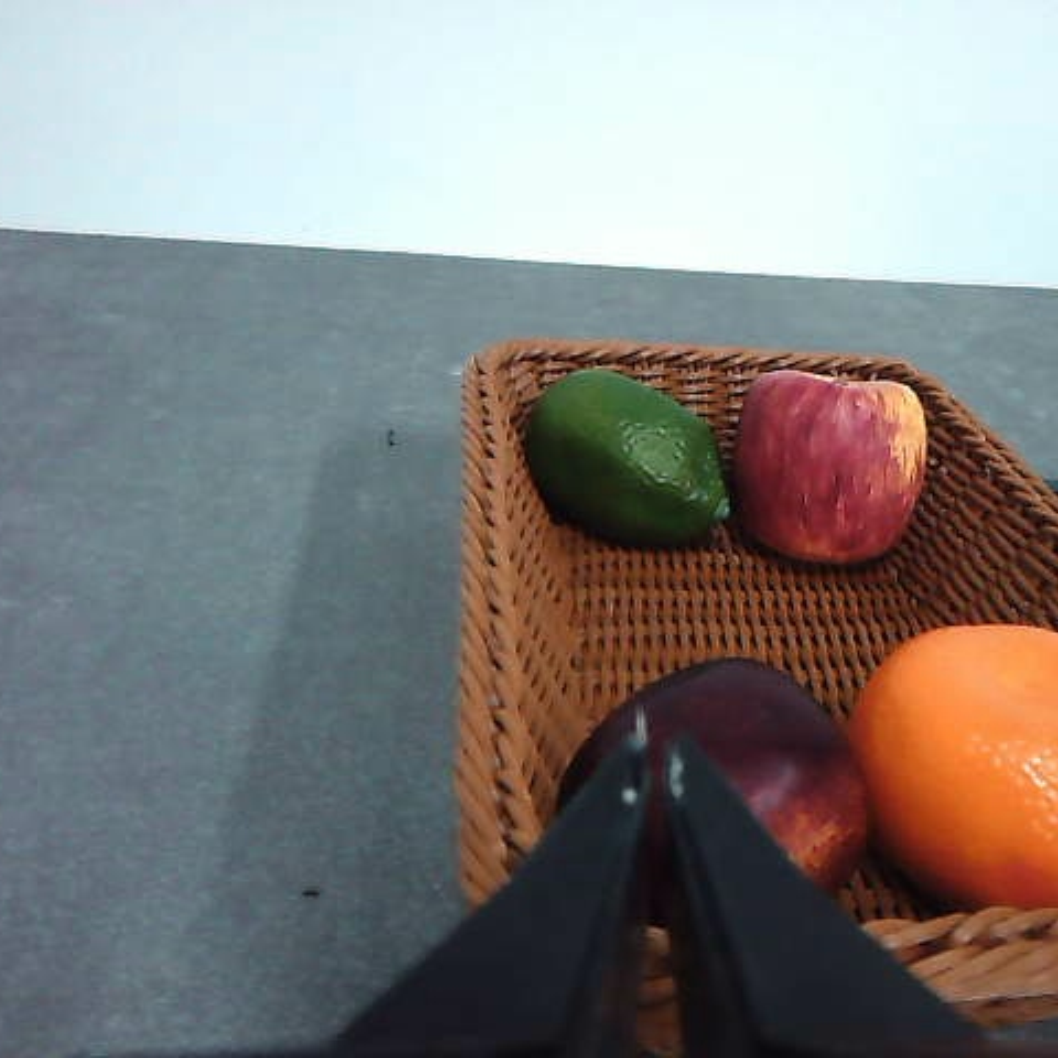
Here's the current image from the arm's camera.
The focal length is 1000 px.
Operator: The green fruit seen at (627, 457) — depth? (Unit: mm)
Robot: 349 millimeters.
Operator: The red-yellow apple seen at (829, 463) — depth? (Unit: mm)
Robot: 341 millimeters.
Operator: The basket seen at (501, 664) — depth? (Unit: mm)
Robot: 227 millimeters.
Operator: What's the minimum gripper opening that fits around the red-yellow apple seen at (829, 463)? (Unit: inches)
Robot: 2.6 inches.
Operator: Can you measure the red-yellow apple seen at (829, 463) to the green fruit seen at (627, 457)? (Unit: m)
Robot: 0.070 meters.
